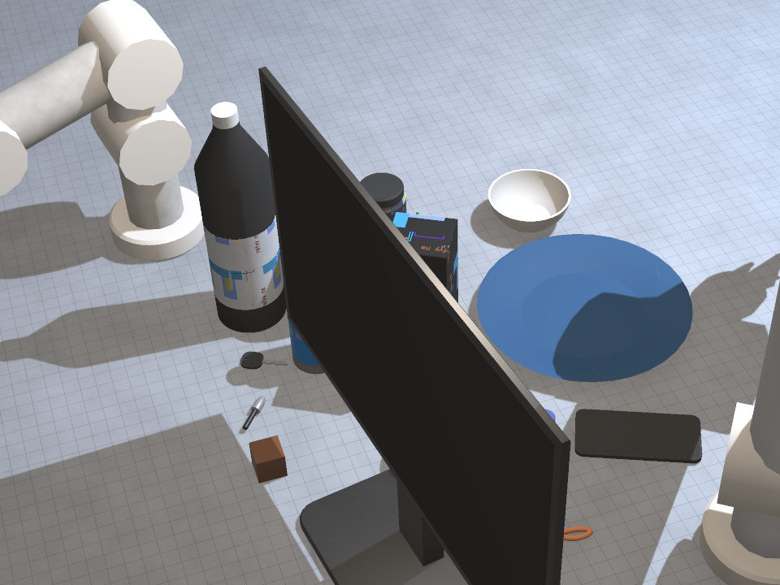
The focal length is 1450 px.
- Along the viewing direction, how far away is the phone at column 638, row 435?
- 1.66 metres.
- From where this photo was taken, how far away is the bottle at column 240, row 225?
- 1.69 metres.
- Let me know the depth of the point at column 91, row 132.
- 2.13 metres.
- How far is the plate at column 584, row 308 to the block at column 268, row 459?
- 0.46 metres.
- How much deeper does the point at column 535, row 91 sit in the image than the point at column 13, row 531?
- 0.57 metres.
